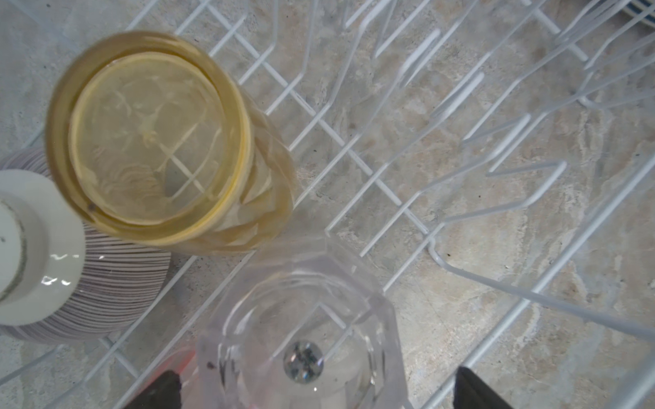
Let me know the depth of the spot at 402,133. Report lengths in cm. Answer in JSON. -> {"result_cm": 21.0}
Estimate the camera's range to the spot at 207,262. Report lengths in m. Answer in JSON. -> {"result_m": 0.193}
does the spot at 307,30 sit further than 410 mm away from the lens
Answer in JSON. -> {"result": false}
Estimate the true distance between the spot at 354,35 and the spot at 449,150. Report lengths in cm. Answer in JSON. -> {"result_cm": 10.5}
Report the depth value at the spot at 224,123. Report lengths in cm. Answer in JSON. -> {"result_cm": 9.0}
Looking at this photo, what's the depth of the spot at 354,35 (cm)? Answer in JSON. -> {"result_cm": 21.4}
